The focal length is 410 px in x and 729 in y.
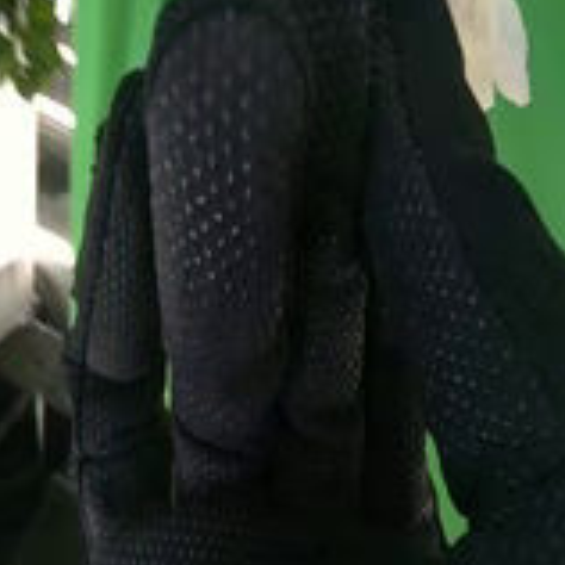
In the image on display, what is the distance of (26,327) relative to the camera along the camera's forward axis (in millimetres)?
3141

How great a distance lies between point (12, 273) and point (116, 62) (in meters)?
2.511

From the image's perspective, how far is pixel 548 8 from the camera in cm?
100.0

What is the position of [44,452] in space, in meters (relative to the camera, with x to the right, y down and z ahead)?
(-1.616, 0.649, 2.606)

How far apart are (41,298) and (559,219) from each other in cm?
353.9

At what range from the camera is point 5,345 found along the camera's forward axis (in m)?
2.982

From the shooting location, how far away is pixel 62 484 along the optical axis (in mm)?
2397

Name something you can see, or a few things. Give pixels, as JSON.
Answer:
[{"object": "white flower", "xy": [477, 12]}]

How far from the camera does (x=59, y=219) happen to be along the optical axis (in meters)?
3.359

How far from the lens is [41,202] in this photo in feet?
11.158

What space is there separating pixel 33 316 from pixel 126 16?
282.6cm

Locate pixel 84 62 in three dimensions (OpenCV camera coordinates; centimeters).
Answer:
(-57.6, -35.9, 114.0)

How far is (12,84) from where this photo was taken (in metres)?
2.539

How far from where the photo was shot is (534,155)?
1066 mm
